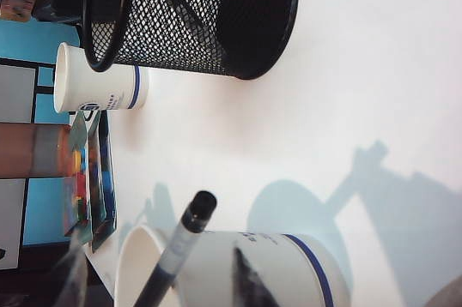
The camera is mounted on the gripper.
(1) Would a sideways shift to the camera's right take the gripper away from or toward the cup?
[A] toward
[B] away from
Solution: B
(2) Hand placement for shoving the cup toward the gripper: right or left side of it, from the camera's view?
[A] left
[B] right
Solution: A
